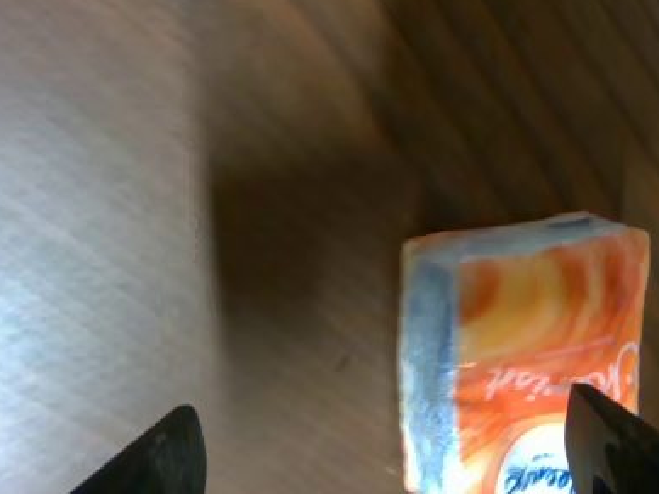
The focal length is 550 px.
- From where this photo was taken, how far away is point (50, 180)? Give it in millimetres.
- 116mm
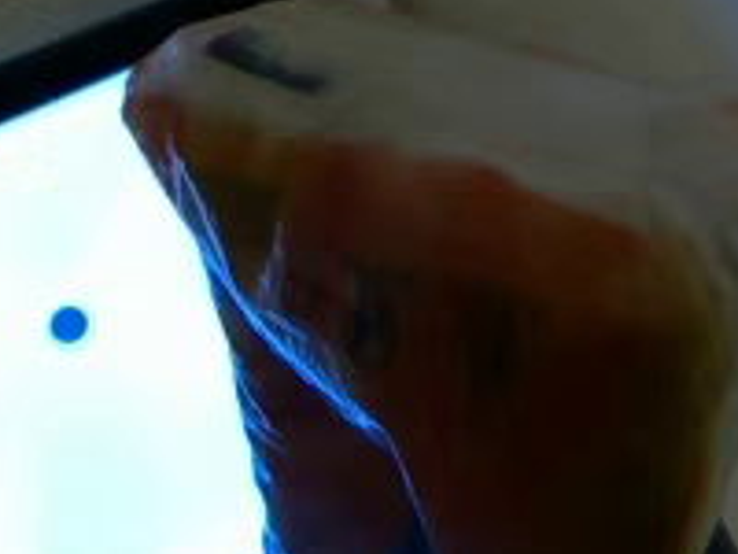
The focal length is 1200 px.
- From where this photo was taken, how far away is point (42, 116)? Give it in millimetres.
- 137mm
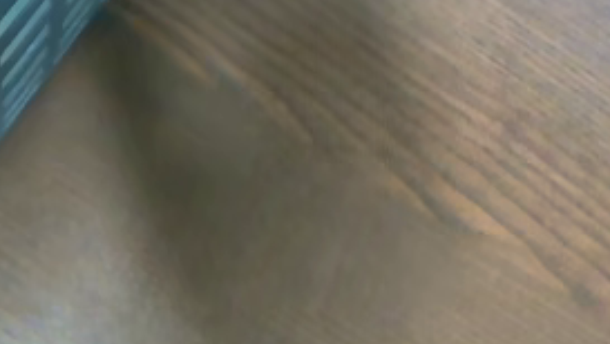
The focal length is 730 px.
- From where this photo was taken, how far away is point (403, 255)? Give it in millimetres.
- 386mm
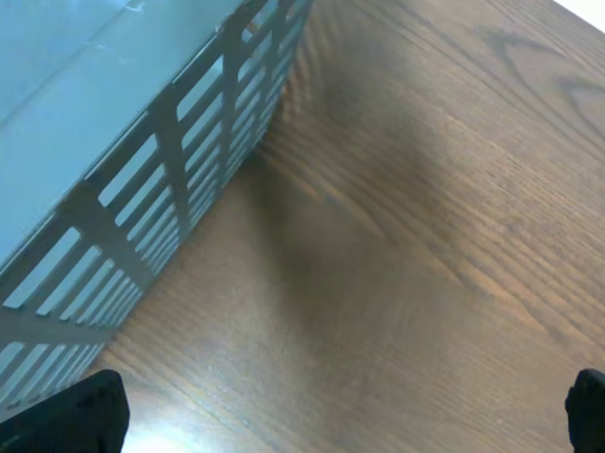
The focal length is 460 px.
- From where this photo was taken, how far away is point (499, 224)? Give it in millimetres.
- 398mm
